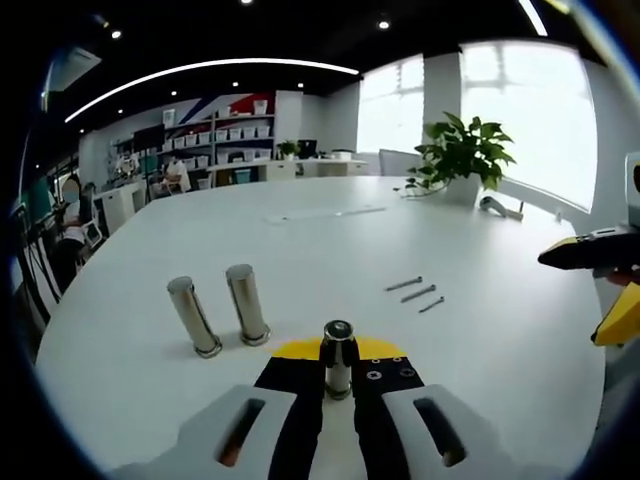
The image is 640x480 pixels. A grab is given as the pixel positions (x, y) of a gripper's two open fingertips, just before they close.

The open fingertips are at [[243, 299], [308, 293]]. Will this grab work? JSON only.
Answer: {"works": false, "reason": "finger_hits_object"}

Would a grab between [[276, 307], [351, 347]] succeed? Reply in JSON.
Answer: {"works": false, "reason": "misses"}

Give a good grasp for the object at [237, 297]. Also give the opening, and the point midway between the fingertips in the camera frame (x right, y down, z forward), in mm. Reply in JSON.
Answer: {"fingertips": [[217, 294], [282, 316]], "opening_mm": 61, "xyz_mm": [-65, 44, 144]}

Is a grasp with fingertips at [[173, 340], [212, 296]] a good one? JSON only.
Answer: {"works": true}

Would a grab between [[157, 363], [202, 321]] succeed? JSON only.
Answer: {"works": false, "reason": "finger_hits_object"}

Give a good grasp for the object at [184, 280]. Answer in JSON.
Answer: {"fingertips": [[169, 327], [216, 306]]}

